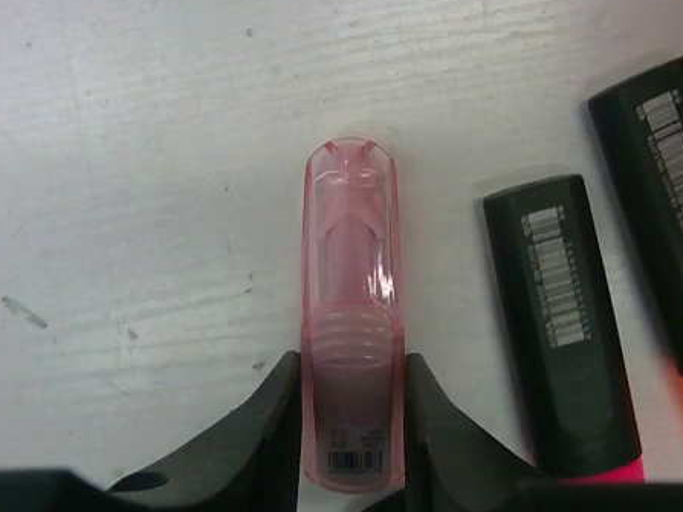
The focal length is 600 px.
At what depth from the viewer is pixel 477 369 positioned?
5.98 inches

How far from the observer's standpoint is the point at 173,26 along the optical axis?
0.464ft

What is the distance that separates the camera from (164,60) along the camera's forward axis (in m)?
0.143

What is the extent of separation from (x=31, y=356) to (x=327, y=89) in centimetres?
10.1

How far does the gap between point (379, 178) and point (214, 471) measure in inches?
3.08

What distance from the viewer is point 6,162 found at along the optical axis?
14.9 centimetres

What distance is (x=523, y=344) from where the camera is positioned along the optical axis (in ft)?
0.454

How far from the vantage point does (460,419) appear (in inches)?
3.88

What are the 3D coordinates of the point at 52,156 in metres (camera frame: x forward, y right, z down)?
(0.148, -0.068, -0.023)

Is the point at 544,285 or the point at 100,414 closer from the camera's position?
the point at 544,285

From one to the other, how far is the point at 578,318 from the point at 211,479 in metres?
0.094

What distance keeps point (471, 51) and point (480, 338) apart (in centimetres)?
7.0

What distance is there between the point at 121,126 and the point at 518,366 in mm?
111

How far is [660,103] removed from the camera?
12.7 cm

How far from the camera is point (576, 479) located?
0.140 meters

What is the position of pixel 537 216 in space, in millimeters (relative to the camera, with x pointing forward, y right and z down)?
(133, 44, -9)

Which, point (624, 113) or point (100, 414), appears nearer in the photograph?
point (624, 113)

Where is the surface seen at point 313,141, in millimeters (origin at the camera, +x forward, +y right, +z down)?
(144, -6, -27)

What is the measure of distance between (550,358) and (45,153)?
130 millimetres

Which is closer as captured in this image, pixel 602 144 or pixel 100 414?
pixel 602 144

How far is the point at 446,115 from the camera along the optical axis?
0.142 m
